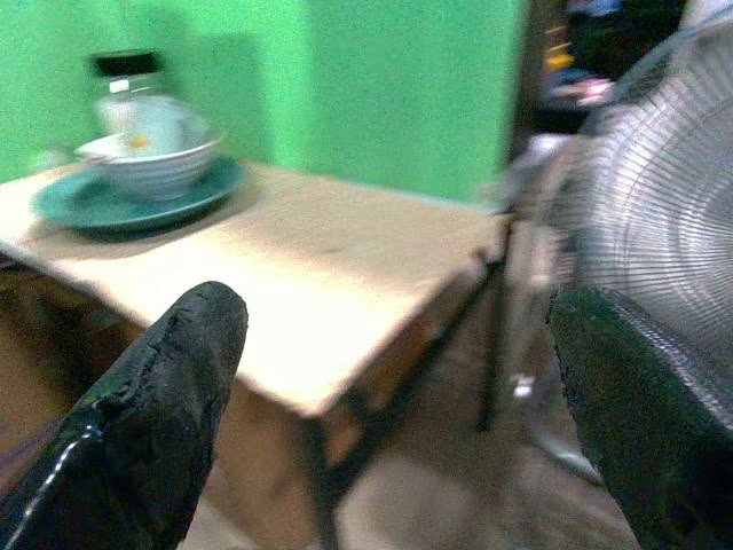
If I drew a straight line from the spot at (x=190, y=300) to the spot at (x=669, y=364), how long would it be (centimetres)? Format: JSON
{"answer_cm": 7.8}

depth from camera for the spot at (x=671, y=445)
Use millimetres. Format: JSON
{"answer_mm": 63}

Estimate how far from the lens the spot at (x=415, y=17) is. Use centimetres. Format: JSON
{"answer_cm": 44.2}

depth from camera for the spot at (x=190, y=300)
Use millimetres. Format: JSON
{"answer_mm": 84}

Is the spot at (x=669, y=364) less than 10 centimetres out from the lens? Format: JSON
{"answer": true}

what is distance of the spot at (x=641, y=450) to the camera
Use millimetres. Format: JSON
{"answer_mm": 70}

